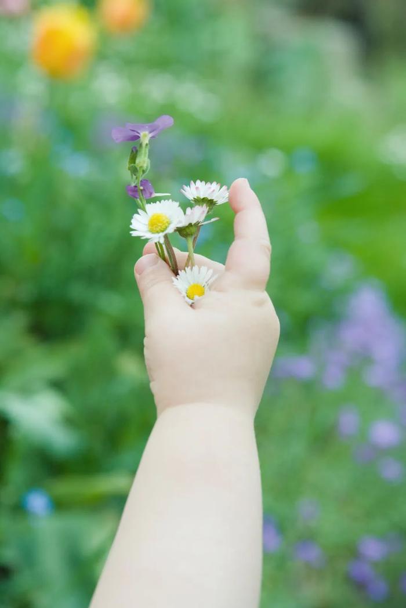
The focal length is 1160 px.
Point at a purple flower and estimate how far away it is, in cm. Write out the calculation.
Position in the image: (141, 128)
Edge pixels: (111, 136), (173, 122)
Size in the image = sqrt((173 - 111)^2 + (136 - 122)^2) = 64 px
Physical size ≈ 2.6 cm
Depth = focal length * physical size / size in the image = 1160 * 2.6 / 64 = 47.1 cm
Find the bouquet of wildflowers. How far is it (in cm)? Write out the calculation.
Position in the image: (168, 208)
Edge pixels: (136, 125), (201, 296)
Size in the image = sqrt((201 - 136)^2 + (296 - 125)^2) = 183 px
Physical size ≈ 7.6 cm
Depth = focal length * physical size / size in the image = 1160 * 7.6 / 183 = 48.2 cm
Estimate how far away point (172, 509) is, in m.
0.482
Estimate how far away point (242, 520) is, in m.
0.483
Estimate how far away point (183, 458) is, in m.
0.486
